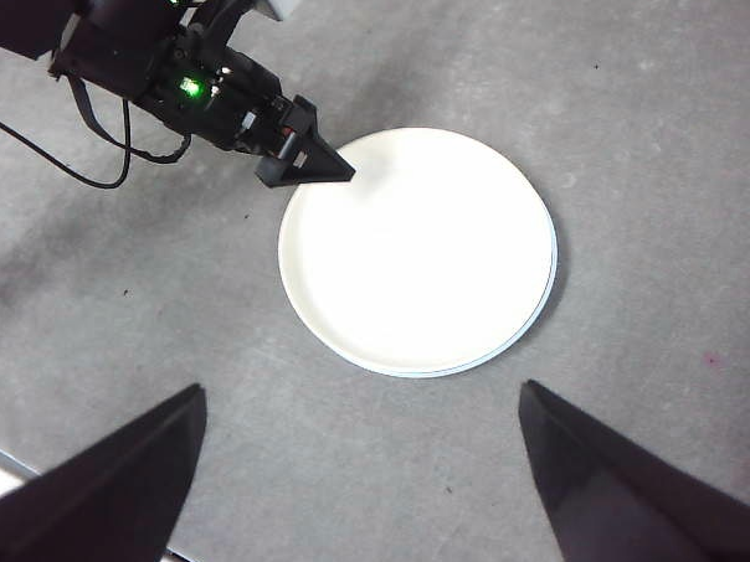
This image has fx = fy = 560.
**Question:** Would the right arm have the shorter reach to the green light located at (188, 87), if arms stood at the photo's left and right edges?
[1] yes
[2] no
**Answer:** [2]

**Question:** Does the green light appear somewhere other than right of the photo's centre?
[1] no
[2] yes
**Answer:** [2]

